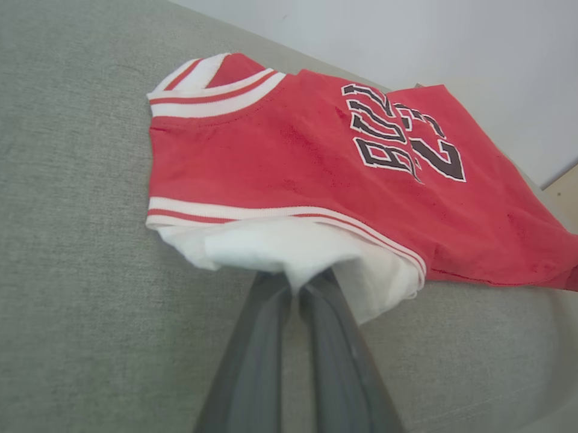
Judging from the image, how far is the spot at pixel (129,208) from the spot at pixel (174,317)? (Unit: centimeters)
5.8

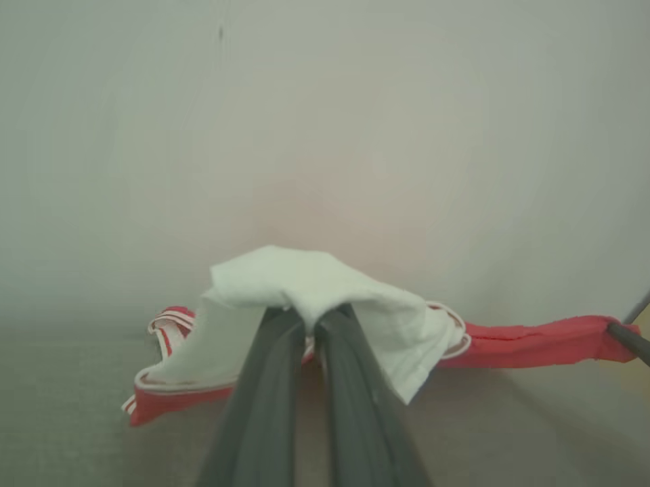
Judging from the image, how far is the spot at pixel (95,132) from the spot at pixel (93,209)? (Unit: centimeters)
7.8

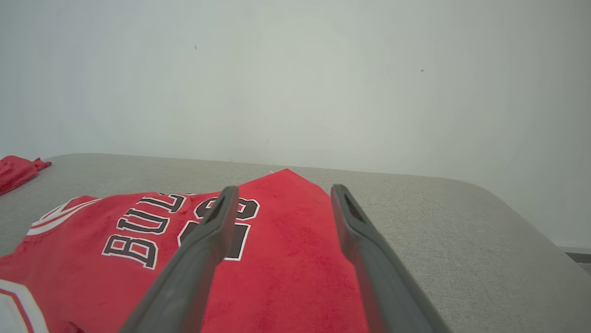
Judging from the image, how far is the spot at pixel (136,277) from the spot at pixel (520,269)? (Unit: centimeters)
42.2

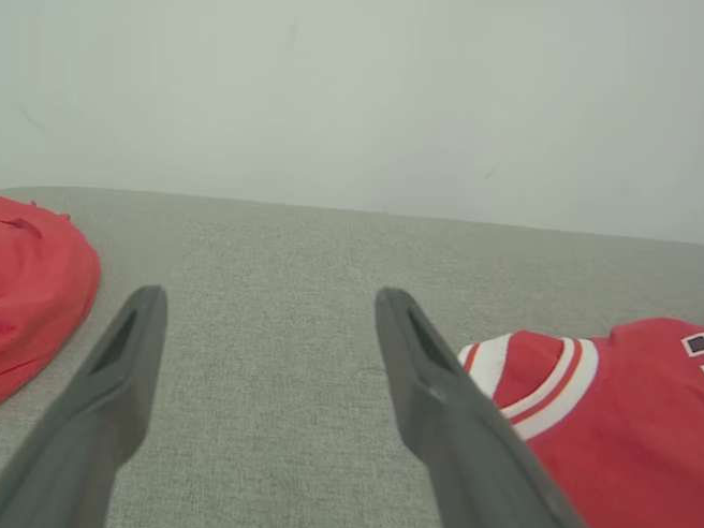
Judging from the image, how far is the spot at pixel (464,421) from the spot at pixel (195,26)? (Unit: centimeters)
61.1

